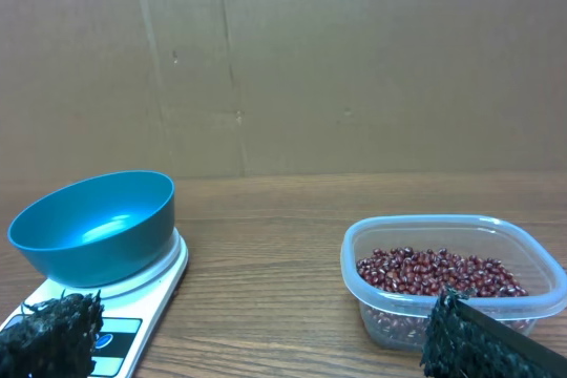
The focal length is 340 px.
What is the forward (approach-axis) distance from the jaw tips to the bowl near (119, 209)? 31.9 cm
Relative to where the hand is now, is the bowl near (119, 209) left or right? left
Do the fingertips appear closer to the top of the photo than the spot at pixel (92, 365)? yes
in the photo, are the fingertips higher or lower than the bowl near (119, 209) lower
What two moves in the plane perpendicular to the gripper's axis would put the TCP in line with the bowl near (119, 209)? left 19.6 cm; down 14.0 cm
